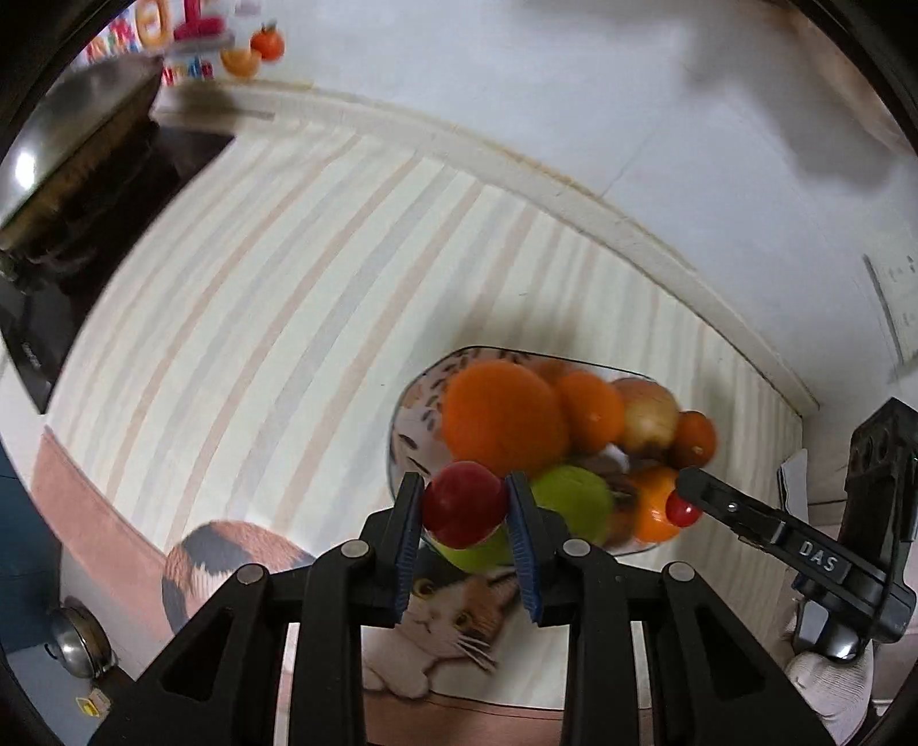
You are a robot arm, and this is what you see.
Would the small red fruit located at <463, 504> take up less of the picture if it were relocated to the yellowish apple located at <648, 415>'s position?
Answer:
yes
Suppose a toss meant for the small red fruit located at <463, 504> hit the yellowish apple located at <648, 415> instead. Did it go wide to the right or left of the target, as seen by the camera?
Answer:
right
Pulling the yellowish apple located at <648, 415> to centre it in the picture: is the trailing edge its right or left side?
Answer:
right
